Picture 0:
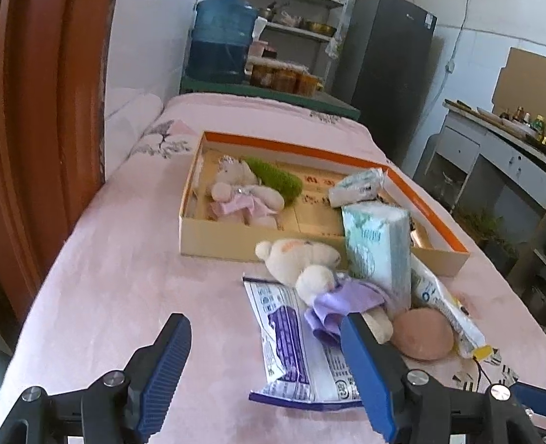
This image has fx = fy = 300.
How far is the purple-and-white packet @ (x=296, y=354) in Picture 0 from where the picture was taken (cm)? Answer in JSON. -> {"result_cm": 15}
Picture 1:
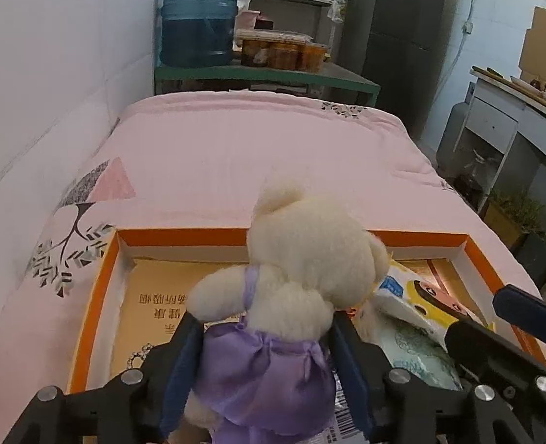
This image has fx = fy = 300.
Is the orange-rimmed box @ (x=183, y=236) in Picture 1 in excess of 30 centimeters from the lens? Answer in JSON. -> {"result": false}
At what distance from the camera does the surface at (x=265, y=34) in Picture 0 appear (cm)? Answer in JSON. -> {"result_cm": 212}
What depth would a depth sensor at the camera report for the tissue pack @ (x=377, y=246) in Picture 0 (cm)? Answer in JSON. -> {"result_cm": 18}
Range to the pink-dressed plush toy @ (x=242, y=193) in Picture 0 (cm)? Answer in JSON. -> {"result_cm": 27}
